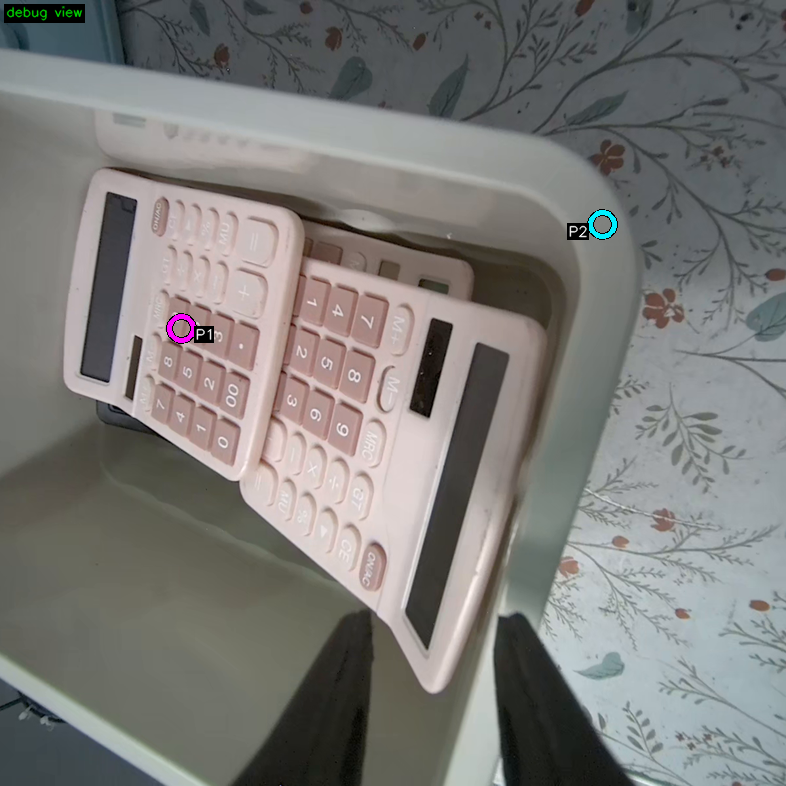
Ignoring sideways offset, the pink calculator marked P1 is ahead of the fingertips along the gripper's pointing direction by 14.0 cm.
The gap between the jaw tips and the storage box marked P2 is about 9.0 cm.
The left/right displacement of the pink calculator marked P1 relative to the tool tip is 12.6 cm to the left.
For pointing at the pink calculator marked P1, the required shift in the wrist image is up.
